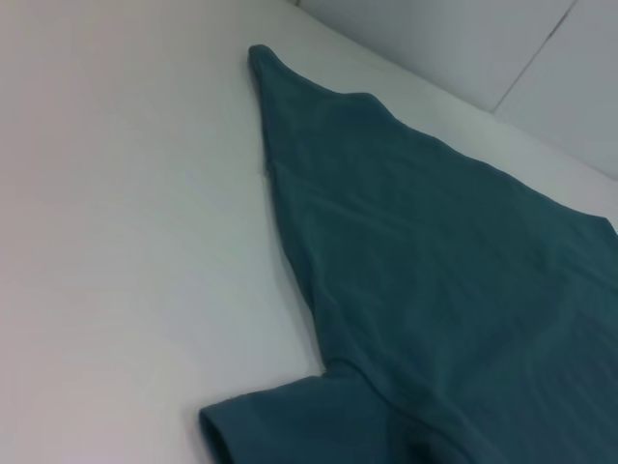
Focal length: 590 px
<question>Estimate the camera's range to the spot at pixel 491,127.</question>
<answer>97 centimetres</answer>
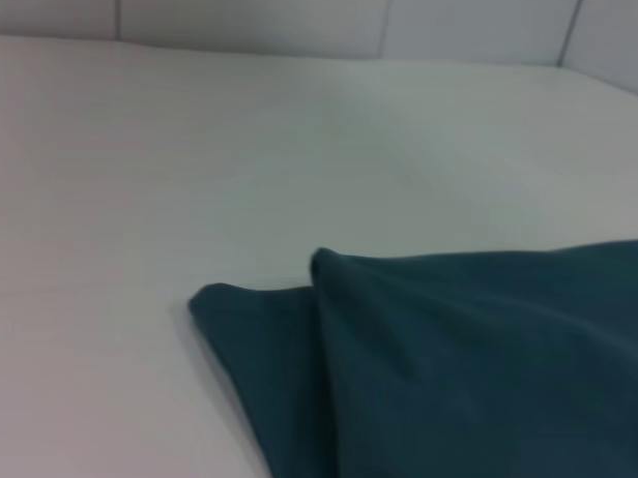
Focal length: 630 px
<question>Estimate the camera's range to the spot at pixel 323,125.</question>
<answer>67 centimetres</answer>
